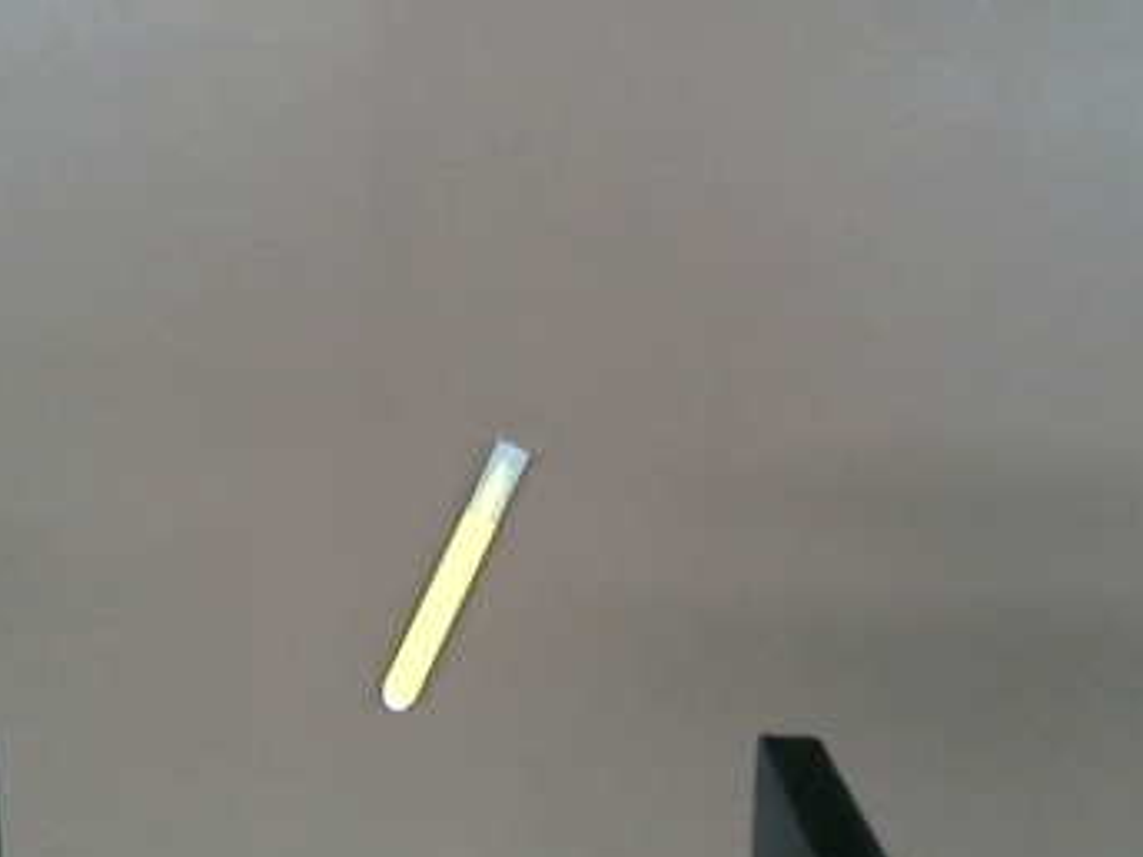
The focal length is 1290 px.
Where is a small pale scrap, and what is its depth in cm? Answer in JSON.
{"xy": [483, 513], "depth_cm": 57.7}
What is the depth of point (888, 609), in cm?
58.4
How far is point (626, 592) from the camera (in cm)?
58.3
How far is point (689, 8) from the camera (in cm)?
55.6
